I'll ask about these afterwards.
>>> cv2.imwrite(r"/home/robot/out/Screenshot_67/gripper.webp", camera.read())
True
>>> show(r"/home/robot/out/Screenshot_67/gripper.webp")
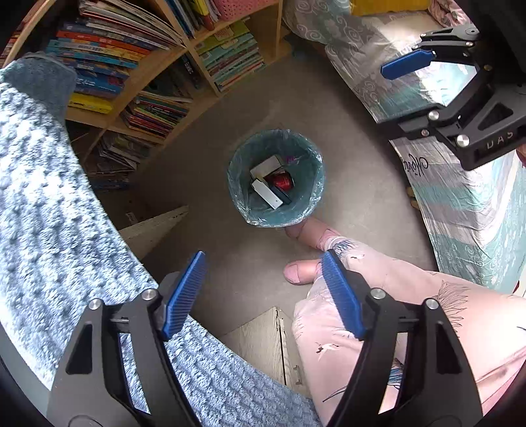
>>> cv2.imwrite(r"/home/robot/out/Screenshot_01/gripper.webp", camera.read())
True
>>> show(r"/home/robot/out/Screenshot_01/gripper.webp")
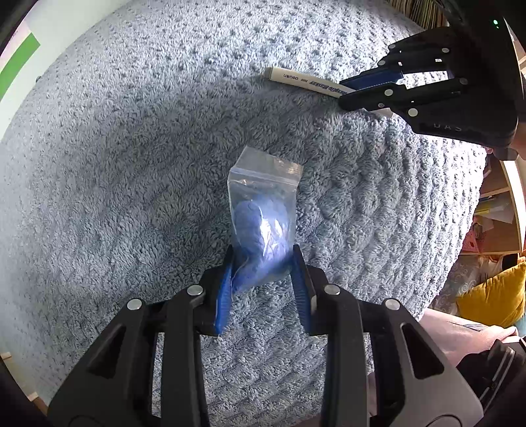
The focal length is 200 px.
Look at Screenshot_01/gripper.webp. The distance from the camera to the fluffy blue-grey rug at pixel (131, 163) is 133 mm.
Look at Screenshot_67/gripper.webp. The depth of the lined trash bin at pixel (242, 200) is 513 mm.
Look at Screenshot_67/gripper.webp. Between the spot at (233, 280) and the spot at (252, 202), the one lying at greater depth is the spot at (233, 280).
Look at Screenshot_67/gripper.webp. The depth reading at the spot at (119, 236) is 191 mm.
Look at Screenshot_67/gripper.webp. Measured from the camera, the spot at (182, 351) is 156 mm away.
